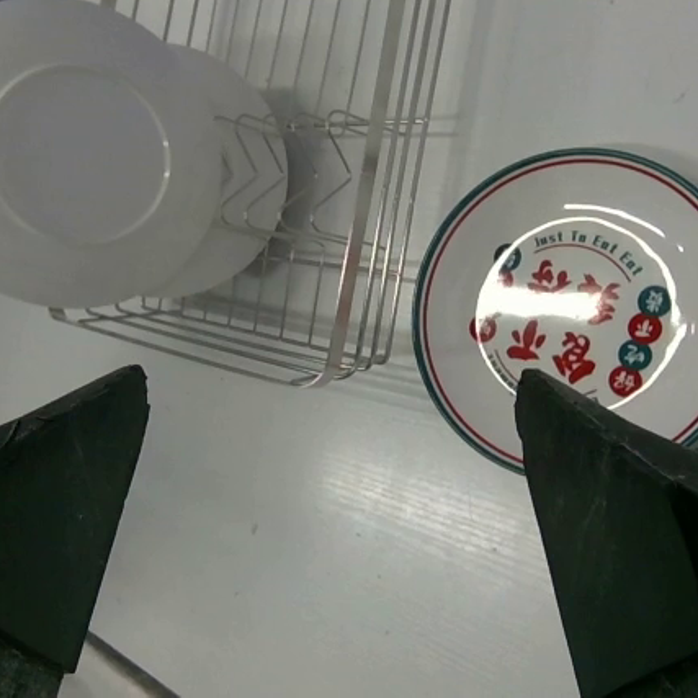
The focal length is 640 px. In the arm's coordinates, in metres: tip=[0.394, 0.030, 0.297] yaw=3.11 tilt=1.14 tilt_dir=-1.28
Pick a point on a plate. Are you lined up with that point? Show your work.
Plate: at (587, 268)
Spot straight below the gripper: (621, 398)
Error right in the picture ~ -0.014 m
Error up in the picture ~ 0.079 m
Picture right, in the arm's axes = (cos(yaw), sin(yaw)) = (cos(3.11), sin(3.11)) = (-1.000, 0.032)
Picture up, in the arm's axes = (-sin(yaw), cos(yaw)) = (-0.032, -1.000)
Move = error right * picture right + error up * picture up = -0.014 * (-1.000, 0.032) + 0.079 * (-0.032, -1.000) = (0.011, -0.079) m
Goal = tip + move = (0.394, 0.030) + (0.011, -0.079) = (0.405, -0.049) m
Distance to move = sqrt(0.011**2 + (-0.079)**2) = 0.080 m
Lined up (within 0.02 m)? 0.080 >= 0.02, so no
